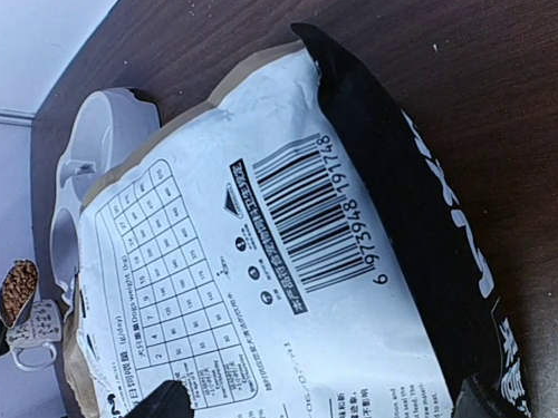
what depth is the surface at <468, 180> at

Roughly 197 mm from the viewpoint.

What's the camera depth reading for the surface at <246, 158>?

It's about 139 mm away.

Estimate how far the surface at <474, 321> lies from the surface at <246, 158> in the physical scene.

I'd say 99 mm.

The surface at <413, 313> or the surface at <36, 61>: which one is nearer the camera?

The surface at <413, 313> is closer.

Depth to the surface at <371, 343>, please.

I'd estimate 118 mm.

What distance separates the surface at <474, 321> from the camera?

Maybe 109 mm.

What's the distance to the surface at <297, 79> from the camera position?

Roughly 133 mm.

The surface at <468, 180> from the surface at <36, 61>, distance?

Around 778 mm.

